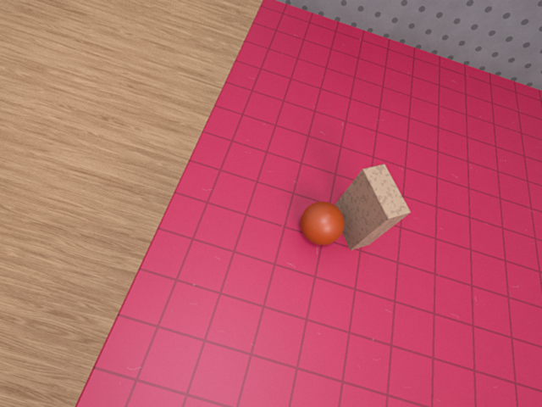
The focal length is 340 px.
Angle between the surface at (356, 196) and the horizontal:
90°
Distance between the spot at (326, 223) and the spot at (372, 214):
4.1 cm
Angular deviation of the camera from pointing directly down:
28°
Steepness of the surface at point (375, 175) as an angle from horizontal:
0°
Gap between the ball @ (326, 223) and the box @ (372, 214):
0.5 cm
